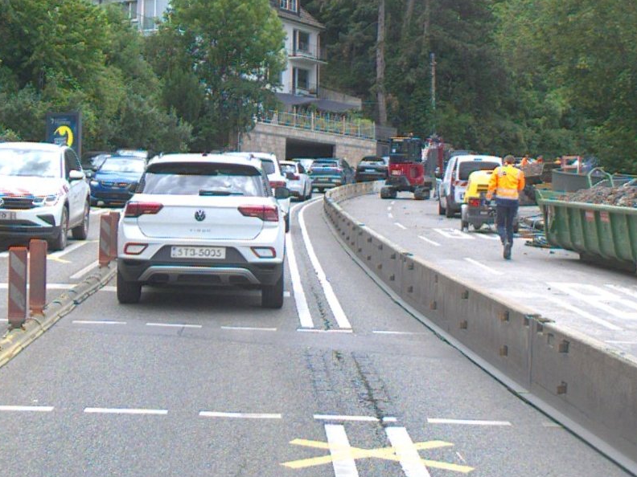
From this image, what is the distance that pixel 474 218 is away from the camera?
99.8 feet

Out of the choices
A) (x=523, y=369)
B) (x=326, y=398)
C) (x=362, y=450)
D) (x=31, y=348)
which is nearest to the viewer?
(x=362, y=450)

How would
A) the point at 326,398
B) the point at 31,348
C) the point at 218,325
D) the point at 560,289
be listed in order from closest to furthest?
the point at 326,398 < the point at 31,348 < the point at 218,325 < the point at 560,289

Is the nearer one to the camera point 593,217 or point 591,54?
point 593,217

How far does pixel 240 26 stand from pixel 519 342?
216 feet

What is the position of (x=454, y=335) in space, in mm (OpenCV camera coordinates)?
(1214, 825, 11921)

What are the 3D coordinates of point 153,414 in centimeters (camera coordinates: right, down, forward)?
(-99, 100, 775)

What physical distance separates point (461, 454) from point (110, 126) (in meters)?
47.2

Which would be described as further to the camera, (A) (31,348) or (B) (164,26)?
(B) (164,26)

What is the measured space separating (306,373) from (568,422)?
84.1 inches

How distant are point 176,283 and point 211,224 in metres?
0.66

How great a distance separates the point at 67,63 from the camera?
49.3 m

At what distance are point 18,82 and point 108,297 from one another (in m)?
38.1

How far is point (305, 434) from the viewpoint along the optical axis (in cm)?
740

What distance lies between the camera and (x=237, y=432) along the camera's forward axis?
738cm

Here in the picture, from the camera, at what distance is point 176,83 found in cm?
6761

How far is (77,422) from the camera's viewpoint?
295 inches

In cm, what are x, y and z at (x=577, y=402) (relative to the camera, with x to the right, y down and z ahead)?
(157, 95, 812)

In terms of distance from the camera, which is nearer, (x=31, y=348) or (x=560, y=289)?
(x=31, y=348)

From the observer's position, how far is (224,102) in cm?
7713

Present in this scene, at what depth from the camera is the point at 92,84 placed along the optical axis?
50.8 metres

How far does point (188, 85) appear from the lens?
222 ft

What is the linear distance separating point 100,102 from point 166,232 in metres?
42.2
